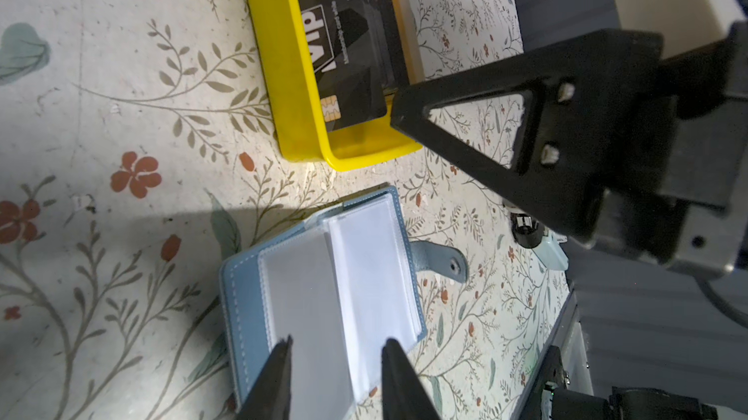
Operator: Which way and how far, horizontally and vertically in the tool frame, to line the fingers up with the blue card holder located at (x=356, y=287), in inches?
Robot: right: 0.5 in, then down: 2.2 in
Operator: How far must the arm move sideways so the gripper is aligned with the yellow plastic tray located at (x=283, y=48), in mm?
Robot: left: 23 mm
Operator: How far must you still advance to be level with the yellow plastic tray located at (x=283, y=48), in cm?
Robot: around 9.9 cm
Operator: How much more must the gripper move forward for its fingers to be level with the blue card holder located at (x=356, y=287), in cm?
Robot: around 7.9 cm
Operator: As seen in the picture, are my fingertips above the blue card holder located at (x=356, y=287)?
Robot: no
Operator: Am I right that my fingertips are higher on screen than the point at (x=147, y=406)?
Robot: yes
